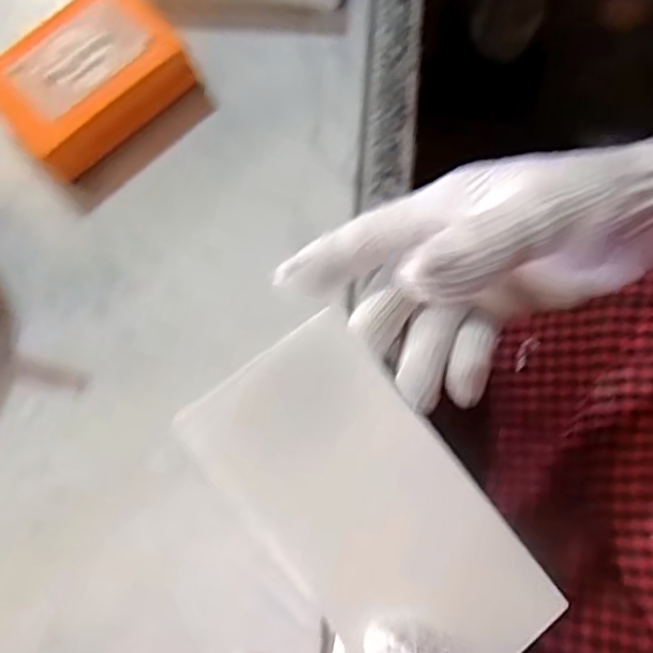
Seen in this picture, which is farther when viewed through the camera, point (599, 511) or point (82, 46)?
point (599, 511)

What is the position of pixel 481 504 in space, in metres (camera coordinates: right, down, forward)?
(0.061, 0.070, 0.249)

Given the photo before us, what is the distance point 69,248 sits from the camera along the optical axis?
36.0 cm

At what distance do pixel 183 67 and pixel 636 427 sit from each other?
338 mm

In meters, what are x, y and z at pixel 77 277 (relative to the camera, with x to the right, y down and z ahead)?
(-0.124, -0.023, 0.355)

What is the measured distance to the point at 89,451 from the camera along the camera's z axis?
13.21 inches

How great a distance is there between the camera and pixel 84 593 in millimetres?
320

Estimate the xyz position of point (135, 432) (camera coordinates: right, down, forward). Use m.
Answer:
(-0.091, 0.054, 0.336)

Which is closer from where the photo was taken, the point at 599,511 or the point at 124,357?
the point at 124,357

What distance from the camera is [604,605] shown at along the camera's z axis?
39.4 centimetres

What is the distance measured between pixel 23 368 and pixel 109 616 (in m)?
0.127

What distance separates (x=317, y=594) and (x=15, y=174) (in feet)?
0.892

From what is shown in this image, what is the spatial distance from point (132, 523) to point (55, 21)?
0.256 meters

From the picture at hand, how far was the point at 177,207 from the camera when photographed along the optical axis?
36.3cm

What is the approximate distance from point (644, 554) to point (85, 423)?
319 millimetres

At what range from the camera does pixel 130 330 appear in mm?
347

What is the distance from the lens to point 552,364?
1.560ft

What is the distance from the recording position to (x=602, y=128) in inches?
48.57

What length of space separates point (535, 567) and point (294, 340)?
0.128 m

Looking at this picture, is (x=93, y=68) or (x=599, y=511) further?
(x=599, y=511)

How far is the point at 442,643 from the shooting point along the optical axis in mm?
223
